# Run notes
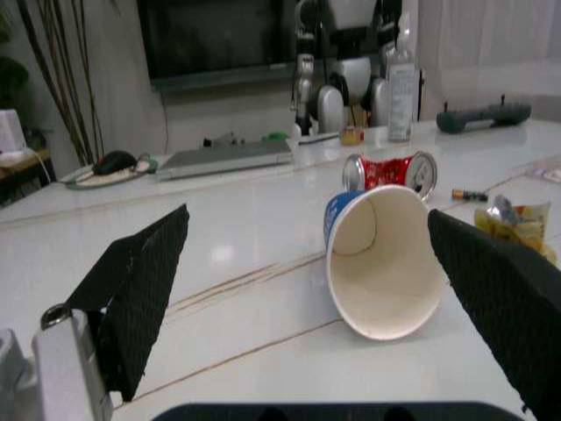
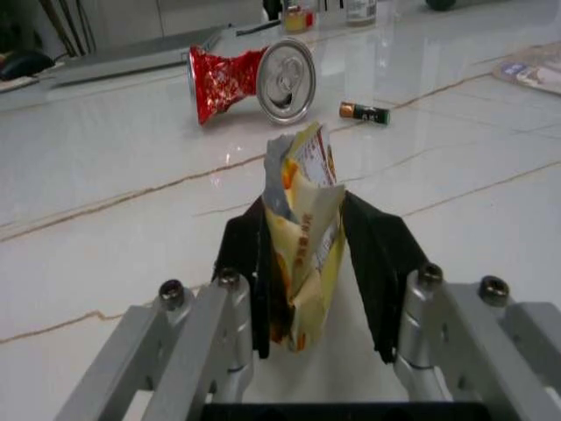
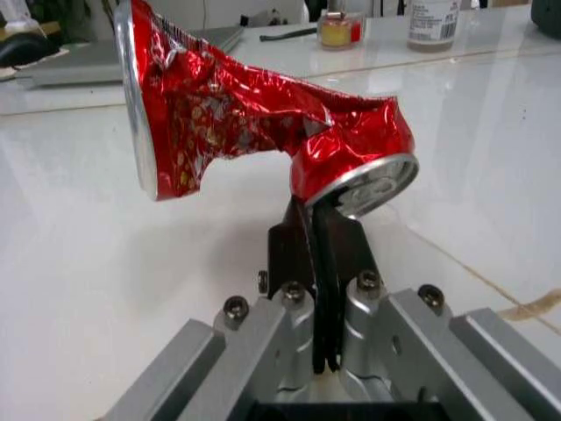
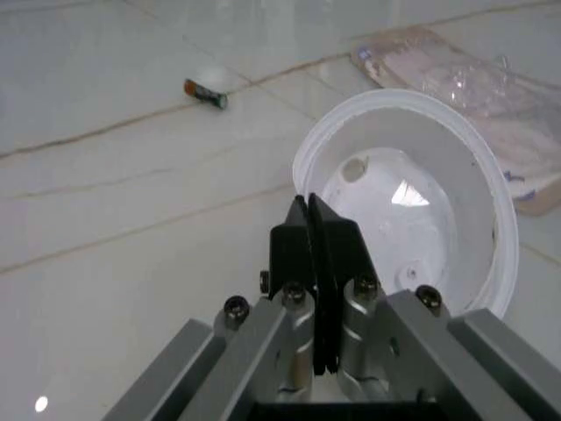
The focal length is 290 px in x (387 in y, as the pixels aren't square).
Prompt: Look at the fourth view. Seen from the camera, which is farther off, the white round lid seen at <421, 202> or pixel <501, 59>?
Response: pixel <501, 59>

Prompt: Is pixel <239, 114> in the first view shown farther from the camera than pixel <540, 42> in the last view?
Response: yes

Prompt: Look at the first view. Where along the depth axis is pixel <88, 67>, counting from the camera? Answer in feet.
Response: 7 feet

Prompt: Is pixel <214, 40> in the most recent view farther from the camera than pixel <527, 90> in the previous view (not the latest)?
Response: yes

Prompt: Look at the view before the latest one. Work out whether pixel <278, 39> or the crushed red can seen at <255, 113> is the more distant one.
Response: pixel <278, 39>

